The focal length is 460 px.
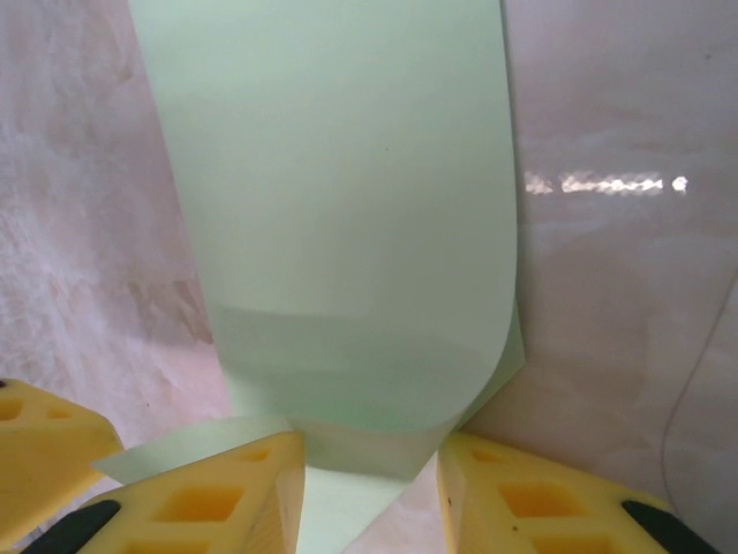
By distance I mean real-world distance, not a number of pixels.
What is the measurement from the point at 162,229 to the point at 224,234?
3.5cm

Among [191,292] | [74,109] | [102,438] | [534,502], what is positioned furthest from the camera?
[74,109]

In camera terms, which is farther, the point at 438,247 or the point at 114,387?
the point at 114,387

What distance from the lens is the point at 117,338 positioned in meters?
0.192

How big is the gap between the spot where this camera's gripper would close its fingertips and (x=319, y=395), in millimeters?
27

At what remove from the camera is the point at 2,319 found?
311 mm

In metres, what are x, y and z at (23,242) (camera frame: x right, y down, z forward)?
(-0.187, -0.021, 0.243)

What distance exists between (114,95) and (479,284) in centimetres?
13.7

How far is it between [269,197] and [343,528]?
89mm

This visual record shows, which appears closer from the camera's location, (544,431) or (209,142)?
(544,431)

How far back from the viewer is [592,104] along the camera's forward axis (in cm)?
6.5

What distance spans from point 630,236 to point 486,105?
1.18 inches

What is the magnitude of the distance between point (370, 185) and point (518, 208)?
30 mm

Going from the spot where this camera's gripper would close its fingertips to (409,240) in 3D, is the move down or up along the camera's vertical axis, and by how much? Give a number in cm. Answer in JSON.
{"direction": "up", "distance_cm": 4.3}

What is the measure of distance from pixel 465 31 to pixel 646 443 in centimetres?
7.1

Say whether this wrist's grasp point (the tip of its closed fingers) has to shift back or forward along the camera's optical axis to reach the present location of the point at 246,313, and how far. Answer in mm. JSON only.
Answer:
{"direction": "forward", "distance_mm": 35}

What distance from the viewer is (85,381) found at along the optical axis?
9.15 inches

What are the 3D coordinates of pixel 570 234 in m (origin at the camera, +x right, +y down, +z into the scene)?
(0.031, -0.007, 0.071)

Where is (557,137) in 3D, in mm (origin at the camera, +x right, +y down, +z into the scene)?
(29, -22, 68)

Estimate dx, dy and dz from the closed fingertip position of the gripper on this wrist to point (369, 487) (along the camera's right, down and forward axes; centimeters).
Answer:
(-0.1, 1.5, 1.8)

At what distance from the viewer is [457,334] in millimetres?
87

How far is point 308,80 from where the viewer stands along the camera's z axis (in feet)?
0.311

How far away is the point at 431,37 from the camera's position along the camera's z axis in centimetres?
7.6

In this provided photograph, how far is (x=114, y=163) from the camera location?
0.157 meters

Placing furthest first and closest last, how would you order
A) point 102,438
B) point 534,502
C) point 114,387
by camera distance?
point 114,387
point 102,438
point 534,502

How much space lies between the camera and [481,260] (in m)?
0.080

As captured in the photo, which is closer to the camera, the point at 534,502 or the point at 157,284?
the point at 534,502
